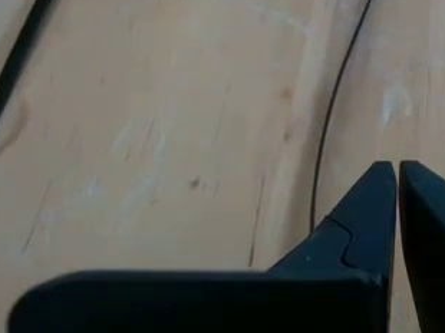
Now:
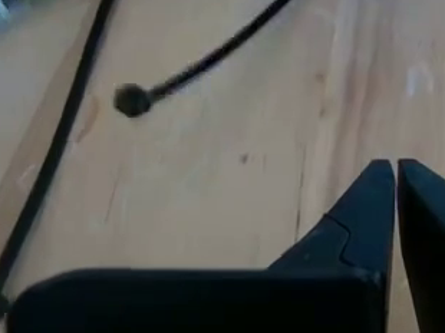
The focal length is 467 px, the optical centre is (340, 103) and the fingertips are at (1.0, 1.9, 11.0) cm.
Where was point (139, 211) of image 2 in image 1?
[65, 241]
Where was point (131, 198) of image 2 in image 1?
[56, 225]
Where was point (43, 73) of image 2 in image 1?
out of view
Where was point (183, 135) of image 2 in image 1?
[126, 154]
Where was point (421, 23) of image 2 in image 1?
[400, 40]
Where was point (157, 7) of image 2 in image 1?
[104, 7]
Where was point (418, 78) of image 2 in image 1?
[395, 101]
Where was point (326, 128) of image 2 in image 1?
[290, 153]
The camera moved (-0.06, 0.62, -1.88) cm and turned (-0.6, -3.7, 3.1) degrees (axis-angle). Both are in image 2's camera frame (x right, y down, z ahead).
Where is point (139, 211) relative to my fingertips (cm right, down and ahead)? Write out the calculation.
Same point in image 1: (65, 241)
Lens distortion: small
Corrected for the turn = (65, 241) rotated by (0.6, 3.7, -3.1) degrees = (112, 244)
Parallax in y = 244 - 211 = 33 px
Pixels from centre = 244 - 103 = 141 px
Depth = (focal length * move down - pixels from centre * move ahead) / parallax = (467 * 0.62 - 141 * (-1.88)) / 33 = (289.54 - (-265.08)) / 33 = 554.62 / 33 = 16.8 cm
Right of the camera = (x - centre x) * depth / focal length = (139 - 340) * 16.8 / 467 = -7.2 cm
Down from the camera = (y - centre y) * depth / focal length = (211 - 103) * 16.8 / 467 = 3.9 cm
From the fingertips = (right, down, depth) - fingertips = (-7.2, 3.9, 16.8) - (1.0, 1.9, 11.0) = (-8.2, 2.0, 5.8) cm
Would the fingertips close on that exact spot? no
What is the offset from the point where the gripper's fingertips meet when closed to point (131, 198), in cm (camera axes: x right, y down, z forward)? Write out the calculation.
Same point in image 1: (56, 225)
Lens distortion: small
Corrected for the turn = (56, 225) rotated by (0.6, 3.7, -3.1) degrees = (103, 229)
Parallax in y = 229 - 198 = 31 px
Pixels from centre = 229 - 103 = 126 px
Depth = (focal length * move down - pixels from centre * move ahead) / parallax = (467 * 0.62 - 126 * (-1.88)) / 31 = (289.54 - (-236.88)) / 31 = 526.42 / 31 = 17.0 cm
Right of the camera = (x - centre x) * depth / focal length = (131 - 340) * 17.0 / 467 = -7.6 cm
Down from the camera = (y - centre y) * depth / focal length = (198 - 103) * 17.0 / 467 = 3.5 cm
From the fingertips = (right, down, depth) - fingertips = (-7.6, 3.5, 17.0) - (1.0, 1.9, 11.0) = (-8.6, 1.6, 6.0) cm
Would the fingertips close on that exact spot? no
